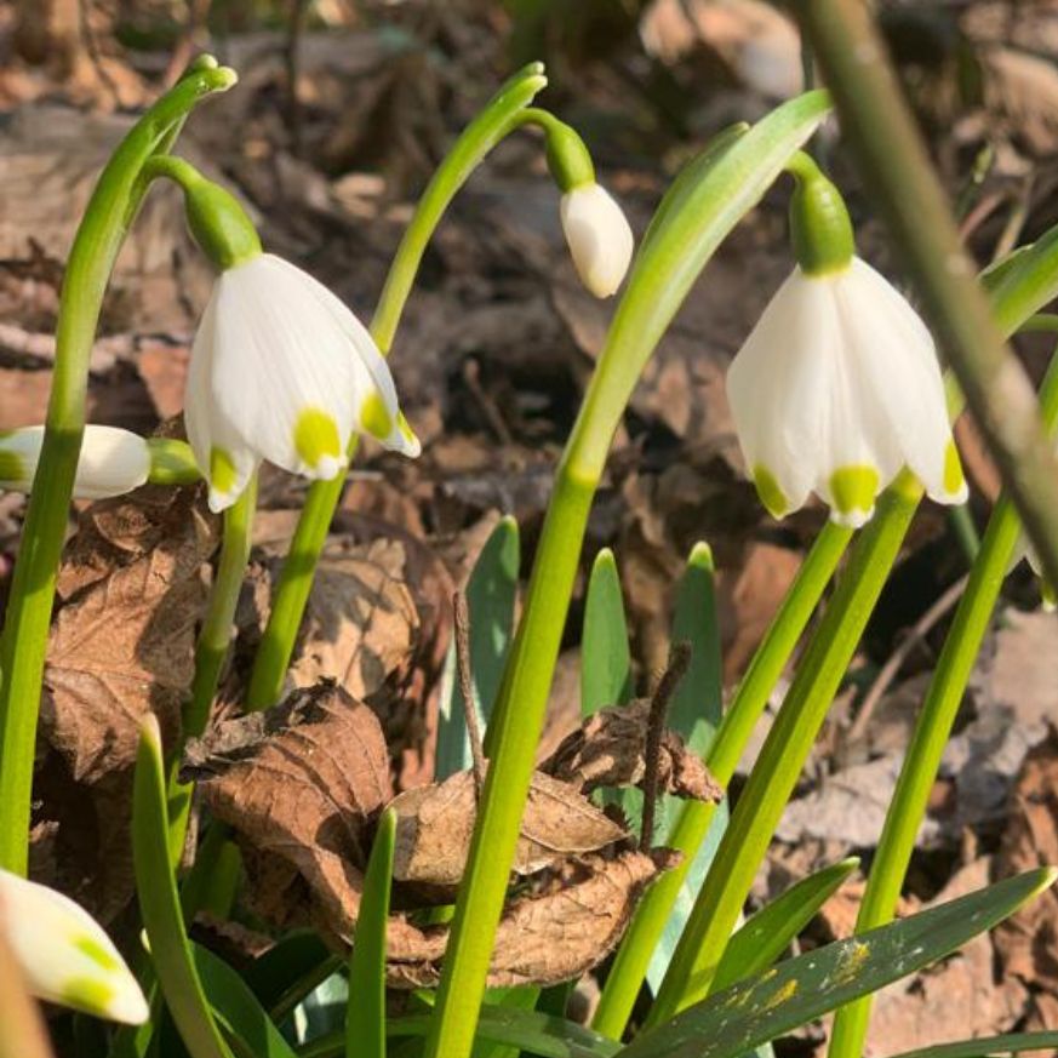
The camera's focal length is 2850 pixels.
How much more remote from the camera is the flower stem at pixel (959,663) than the snowdrop flower bud at pixel (838,378)? Answer: 42 mm.
In this picture, how far from the camera is the narrow green leaf at pixel (485,642)? Answer: Roughly 337 mm.
So how far away from us is point (106,651) in this picture? Answer: Roughly 302 mm from the viewpoint.
How distant is the flower stem at pixel (959,663) from the narrow green leaf at pixel (485,642)? Answer: Best guess: 73 mm.
Compute the depth of the curled dry leaf at pixel (124,624) in camera coordinates. Answer: I'd estimate 305 mm.
I'd like the distance from the camera to the small stick on ground at pixel (656,730). Answer: Around 276 mm.
